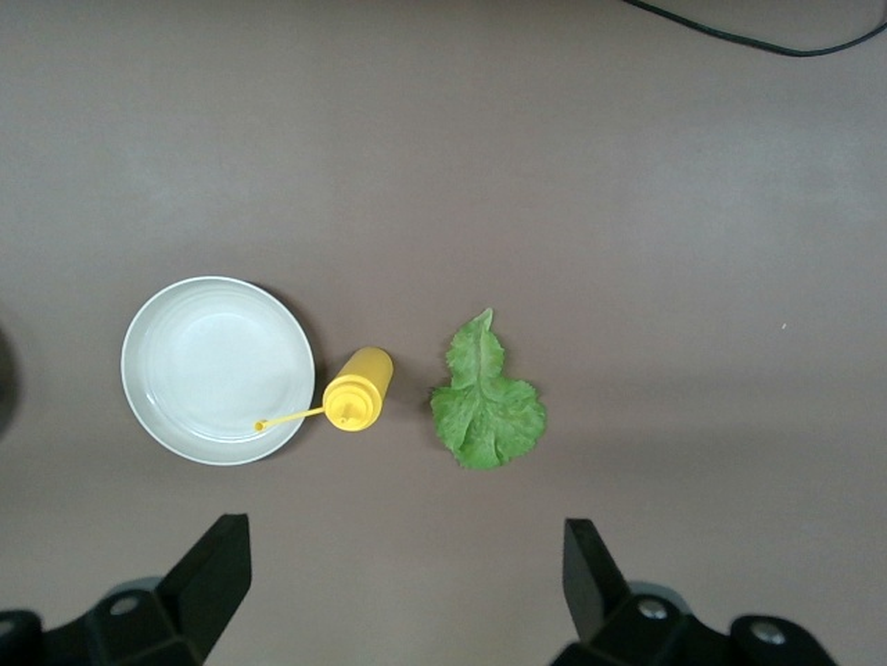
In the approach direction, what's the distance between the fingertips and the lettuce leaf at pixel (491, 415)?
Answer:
403 mm.
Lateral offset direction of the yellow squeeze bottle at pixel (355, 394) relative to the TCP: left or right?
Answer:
Left.
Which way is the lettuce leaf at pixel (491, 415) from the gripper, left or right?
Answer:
Right.
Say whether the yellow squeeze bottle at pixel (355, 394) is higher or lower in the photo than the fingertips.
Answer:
Higher.
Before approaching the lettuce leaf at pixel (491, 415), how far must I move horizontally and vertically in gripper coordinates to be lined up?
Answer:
Right 62 mm and down 73 mm.
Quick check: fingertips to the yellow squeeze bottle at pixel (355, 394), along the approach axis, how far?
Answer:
263 mm.
